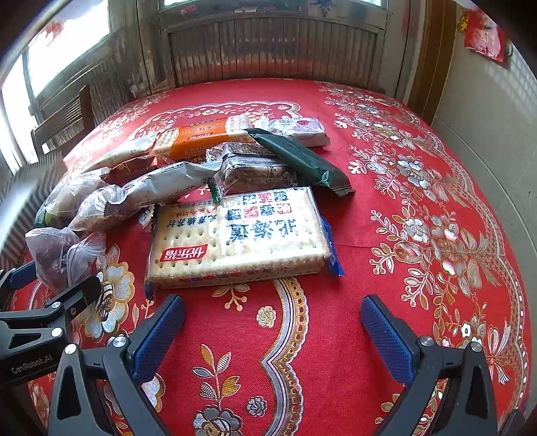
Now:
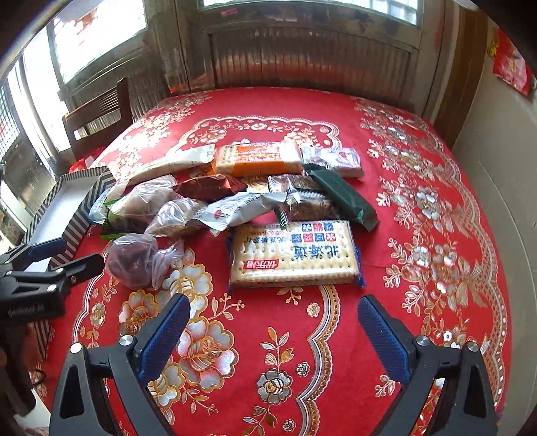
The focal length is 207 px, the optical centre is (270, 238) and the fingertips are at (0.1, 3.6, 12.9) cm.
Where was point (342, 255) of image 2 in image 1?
[302, 231]
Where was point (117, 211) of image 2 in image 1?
[51, 210]
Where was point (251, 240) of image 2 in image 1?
[174, 223]
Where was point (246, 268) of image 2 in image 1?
[164, 259]
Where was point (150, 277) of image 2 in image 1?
[66, 278]
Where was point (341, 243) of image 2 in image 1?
[301, 215]
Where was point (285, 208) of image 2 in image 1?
[220, 178]
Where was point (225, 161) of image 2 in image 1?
[163, 144]
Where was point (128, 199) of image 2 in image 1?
[59, 195]
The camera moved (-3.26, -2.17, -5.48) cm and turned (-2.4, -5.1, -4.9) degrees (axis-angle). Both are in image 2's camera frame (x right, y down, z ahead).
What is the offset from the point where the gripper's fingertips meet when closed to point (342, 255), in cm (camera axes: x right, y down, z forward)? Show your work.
In image 1: (302, 231)
Lens distortion: small
With the camera's turn undone = (302, 231) rotated by (2.4, 5.1, 4.9) degrees = (322, 226)
Parallax in y = 226 − 255 = -29 px
Pixels from centre = 226 − 238 = -12 px
Depth = (focal length × move down − pixels from centre × move ahead) / parallax = (207 × (-2.17) − (-12) × (-5.48)) / (-29) = (-449.19 − 65.76) / (-29) = -514.95 / (-29) = 17.8 cm
Right of the camera ≈ 6.5 cm
Down from the camera ≈ 1.5 cm
From the fingertips = (right, down, depth) − fingertips = (6.5, 1.5, 17.8) − (0.1, 3.6, 12.9) = (6.4, -2.1, 4.9) cm
Is that point where the fingertips would close? no
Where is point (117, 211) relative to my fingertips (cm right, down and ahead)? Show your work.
In image 1: (51, 210)
Lens distortion: too large to triangulate
Depth ≈ 19.0 cm
Right of the camera ≈ -17.6 cm
Down from the camera ≈ -3.0 cm
From the fingertips = (right, down, depth) − fingertips = (-17.6, -3.0, 19.0) − (0.1, 3.6, 12.9) = (-17.7, -6.6, 6.1) cm
Is that point where the fingertips would close? no
